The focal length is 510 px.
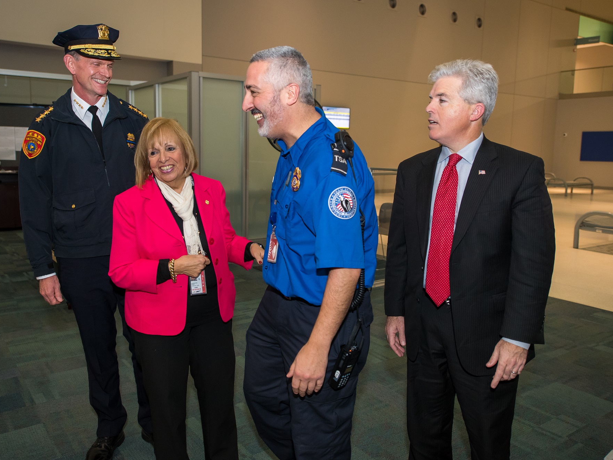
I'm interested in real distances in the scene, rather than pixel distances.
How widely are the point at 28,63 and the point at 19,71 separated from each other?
2.84 ft

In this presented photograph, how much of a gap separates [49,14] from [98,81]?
5.42 meters

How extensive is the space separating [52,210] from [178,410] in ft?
3.10

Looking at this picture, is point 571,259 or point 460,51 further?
point 460,51

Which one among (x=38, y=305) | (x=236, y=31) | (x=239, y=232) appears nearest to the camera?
(x=38, y=305)

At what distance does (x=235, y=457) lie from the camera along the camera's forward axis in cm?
209

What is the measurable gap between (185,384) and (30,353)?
6.81 ft

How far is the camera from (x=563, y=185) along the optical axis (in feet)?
53.5

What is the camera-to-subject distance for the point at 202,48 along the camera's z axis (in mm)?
9938

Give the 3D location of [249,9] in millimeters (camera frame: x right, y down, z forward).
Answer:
(-1163, -4521, 10470)

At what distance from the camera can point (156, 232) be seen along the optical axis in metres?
1.79

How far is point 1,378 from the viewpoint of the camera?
9.92ft

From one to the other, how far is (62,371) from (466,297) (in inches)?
105

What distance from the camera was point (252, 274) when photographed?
18.2ft

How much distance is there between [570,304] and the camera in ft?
15.6

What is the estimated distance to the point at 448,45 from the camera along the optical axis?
14.4 m

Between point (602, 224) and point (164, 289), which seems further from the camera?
point (602, 224)

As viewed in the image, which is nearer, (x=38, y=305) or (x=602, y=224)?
(x=38, y=305)

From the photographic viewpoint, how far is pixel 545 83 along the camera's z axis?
59.0 ft

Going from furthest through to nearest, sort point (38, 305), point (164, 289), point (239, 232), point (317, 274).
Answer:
point (239, 232)
point (38, 305)
point (164, 289)
point (317, 274)

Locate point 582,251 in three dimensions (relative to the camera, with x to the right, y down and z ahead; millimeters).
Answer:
(3917, 307, 7347)

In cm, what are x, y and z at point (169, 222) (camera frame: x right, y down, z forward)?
(-49, -3, 180)

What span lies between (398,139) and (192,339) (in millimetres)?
12868
